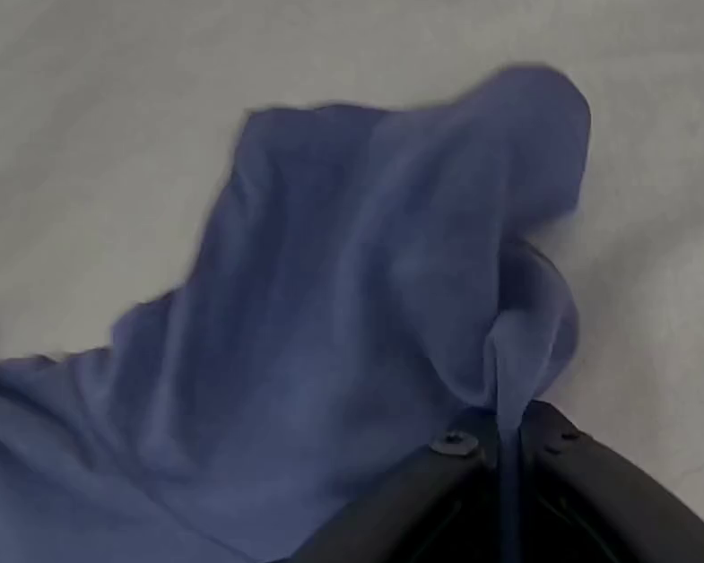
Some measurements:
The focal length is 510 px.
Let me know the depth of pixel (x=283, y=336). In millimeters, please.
Estimated at 164 mm.
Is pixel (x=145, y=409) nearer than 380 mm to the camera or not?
yes
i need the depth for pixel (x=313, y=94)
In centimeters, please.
Estimated at 22.0 cm.
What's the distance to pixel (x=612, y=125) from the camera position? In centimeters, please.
Pixel (x=612, y=125) sits about 17.4 cm away.
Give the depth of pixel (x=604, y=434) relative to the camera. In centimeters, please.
That's 13.4 cm.
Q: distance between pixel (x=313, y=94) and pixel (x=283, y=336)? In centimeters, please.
approx 11.4 cm
